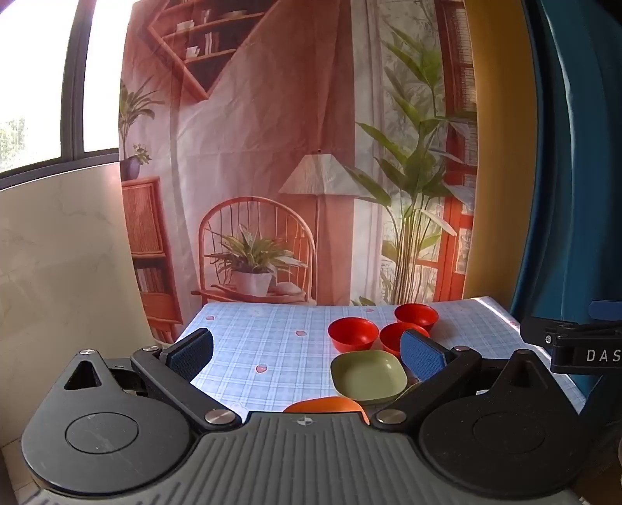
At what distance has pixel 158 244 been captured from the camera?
92.6cm

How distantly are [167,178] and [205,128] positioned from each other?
0.20 metres

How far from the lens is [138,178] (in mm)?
840

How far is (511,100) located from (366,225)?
61.0cm

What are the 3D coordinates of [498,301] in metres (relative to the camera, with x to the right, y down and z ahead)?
(0.655, 0.145, 0.845)

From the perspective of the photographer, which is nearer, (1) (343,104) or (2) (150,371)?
(2) (150,371)

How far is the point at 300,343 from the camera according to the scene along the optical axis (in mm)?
663

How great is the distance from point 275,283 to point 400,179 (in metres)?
0.49

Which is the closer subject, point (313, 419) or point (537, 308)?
point (313, 419)

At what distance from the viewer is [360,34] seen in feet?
2.02

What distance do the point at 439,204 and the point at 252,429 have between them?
82.8 centimetres

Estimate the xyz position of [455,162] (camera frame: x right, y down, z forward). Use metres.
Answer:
(0.411, -0.271, 0.712)

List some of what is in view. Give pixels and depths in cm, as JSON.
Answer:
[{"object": "red bowls", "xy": [353, 333], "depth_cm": 65.9}, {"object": "green plate", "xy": [367, 375], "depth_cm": 54.2}]

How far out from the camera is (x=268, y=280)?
0.92m

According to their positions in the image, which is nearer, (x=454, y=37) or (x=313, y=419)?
(x=313, y=419)

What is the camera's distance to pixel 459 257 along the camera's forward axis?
0.80 m

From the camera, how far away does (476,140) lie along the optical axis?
0.68 meters

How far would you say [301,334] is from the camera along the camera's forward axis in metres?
0.69
